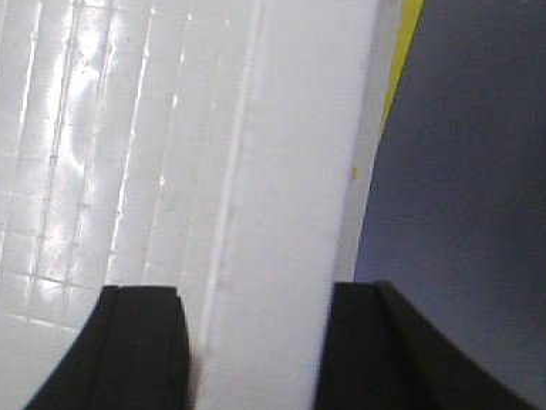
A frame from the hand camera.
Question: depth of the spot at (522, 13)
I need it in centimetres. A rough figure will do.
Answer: about 110 cm

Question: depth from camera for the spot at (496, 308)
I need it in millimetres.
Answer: about 1160 mm

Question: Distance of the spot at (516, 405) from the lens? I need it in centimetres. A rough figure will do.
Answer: about 9 cm

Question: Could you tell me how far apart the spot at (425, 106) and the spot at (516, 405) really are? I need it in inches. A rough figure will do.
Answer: about 42 in

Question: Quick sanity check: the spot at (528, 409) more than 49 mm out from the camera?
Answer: yes

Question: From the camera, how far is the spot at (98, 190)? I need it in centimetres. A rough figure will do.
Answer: about 33 cm

